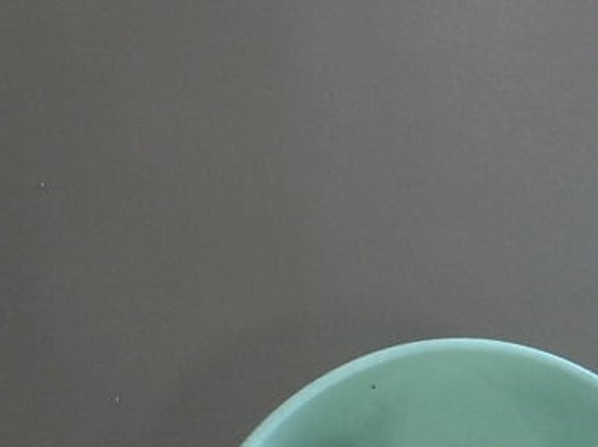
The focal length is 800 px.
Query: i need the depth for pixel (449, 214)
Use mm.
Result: 265 mm from the camera.
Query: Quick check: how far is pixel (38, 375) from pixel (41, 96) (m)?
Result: It comes to 0.094 m.
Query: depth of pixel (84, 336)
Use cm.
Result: Close to 25.3 cm.
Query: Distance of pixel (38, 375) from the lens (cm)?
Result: 24.9 cm, roughly.
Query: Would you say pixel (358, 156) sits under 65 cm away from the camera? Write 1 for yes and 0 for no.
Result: 1
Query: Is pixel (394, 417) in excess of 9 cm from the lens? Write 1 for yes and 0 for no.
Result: 1
